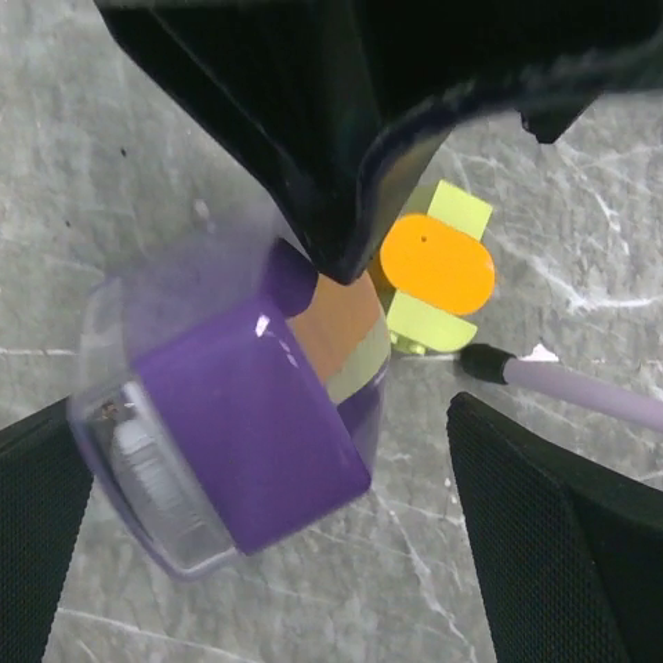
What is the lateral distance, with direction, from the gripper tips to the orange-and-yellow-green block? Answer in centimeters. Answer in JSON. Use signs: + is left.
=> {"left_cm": -7.1}
